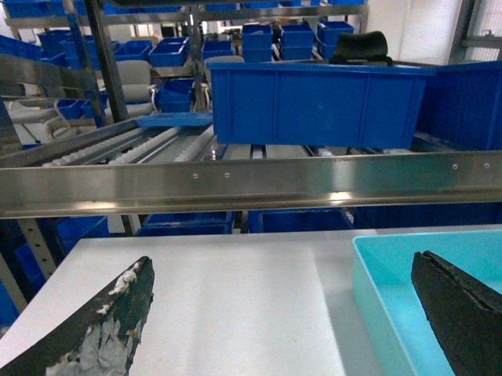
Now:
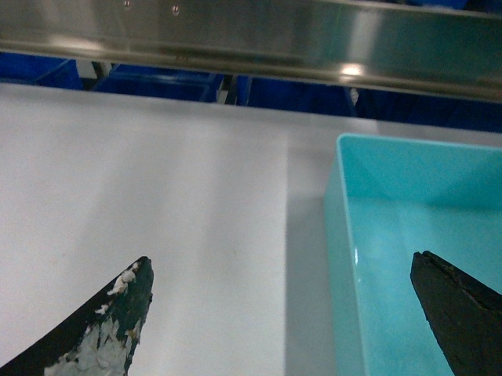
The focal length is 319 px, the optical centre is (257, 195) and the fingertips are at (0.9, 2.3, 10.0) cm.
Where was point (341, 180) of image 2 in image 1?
[365, 269]
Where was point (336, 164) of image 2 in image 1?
[357, 258]
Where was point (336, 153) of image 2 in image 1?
[354, 250]
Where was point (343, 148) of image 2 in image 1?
[359, 246]
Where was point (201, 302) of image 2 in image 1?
[271, 373]
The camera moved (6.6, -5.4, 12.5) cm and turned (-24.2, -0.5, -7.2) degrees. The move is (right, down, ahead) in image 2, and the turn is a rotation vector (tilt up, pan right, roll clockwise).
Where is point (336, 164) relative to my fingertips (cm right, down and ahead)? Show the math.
Match in image 1: (357, 258)
Lens distortion: small
With the camera's turn undone = (357, 258) rotated by (24.2, 0.5, 7.2) degrees = (360, 134)
Shift in y = 134 - 164 = -30 px
Pixels from centre = 134 - 195 = -61 px
Depth = (focal length · move down - pixels from centre · move ahead) / shift = (319 · (-5.4) - (-61) · 12.5) / (-30) = (-1722.6 - (-762.5)) / (-30) = -960.1 / (-30) = 32.0 cm
Right of the camera = (x - centre x) · depth / focal length = (336 - 257) · 32.0 / 319 = 7.9 cm
Down from the camera = (y - centre y) · depth / focal length = (164 - 195) · 32.0 / 319 = -3.1 cm
Offset = (right, down, depth) - fingertips = (7.9, -3.1, 32.0) - (0.9, 2.3, 10.0) = (7.0, -5.4, 22.0) cm
Between the fingers? no
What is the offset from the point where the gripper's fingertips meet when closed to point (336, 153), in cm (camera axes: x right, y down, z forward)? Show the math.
Match in image 1: (354, 250)
Lens distortion: small
With the camera's turn undone = (354, 250) rotated by (24.2, 0.5, 7.2) degrees = (359, 126)
Shift in y = 126 - 153 = -27 px
Pixels from centre = 126 - 195 = -69 px
Depth = (focal length · move down - pixels from centre · move ahead) / shift = (319 · (-5.4) - (-69) · 12.5) / (-27) = (-1722.6 - (-862.5)) / (-27) = -860.1 / (-27) = 31.9 cm
Right of the camera = (x - centre x) · depth / focal length = (336 - 257) · 31.9 / 319 = 7.9 cm
Down from the camera = (y - centre y) · depth / focal length = (153 - 195) · 31.9 / 319 = -4.2 cm
Offset = (right, down, depth) - fingertips = (7.9, -4.2, 31.9) - (0.9, 2.3, 10.0) = (7.0, -6.5, 21.9) cm
Between the fingers? no
